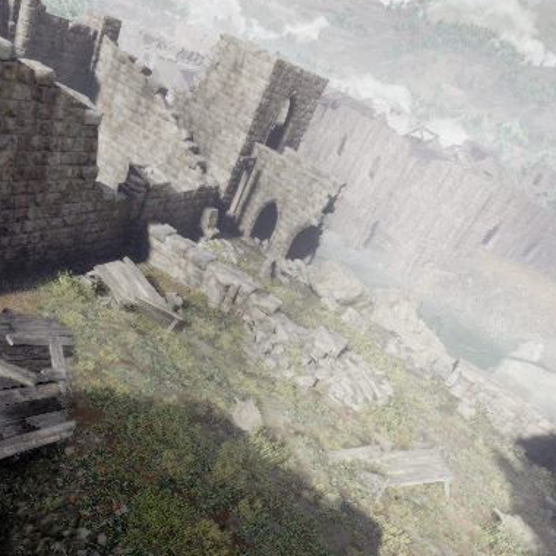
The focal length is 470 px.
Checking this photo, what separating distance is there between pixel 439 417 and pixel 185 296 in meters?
10.9

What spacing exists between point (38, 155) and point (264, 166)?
52.3ft

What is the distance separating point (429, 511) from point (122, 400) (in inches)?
351

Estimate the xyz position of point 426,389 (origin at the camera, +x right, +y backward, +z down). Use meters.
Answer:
(6.01, -19.33, 4.63)

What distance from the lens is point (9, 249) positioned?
14917mm

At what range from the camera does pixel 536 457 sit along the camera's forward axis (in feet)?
66.0

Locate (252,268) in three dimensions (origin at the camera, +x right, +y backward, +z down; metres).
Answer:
(-1.41, -24.45, -0.44)

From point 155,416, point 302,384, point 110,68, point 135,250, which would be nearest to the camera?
point 155,416

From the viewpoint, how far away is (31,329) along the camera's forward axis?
1234 cm

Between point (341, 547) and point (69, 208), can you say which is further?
point (69, 208)

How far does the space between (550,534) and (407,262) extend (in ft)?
116

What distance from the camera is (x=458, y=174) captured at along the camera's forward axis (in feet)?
160

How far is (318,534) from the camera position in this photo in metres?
10.6

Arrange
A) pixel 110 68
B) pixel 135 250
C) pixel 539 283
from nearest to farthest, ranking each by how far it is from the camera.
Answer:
1. pixel 135 250
2. pixel 110 68
3. pixel 539 283

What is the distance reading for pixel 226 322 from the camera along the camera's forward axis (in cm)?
1810

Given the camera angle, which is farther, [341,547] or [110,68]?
[110,68]

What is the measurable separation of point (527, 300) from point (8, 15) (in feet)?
147

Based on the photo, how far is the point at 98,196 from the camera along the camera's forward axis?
17.2 meters

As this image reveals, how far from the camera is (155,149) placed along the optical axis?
81.6 feet

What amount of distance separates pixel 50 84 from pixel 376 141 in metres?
51.4

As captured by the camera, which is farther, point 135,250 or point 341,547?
point 135,250

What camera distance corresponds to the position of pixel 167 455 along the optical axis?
36.0ft

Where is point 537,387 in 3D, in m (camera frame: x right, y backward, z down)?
(16.61, -30.95, 7.12)
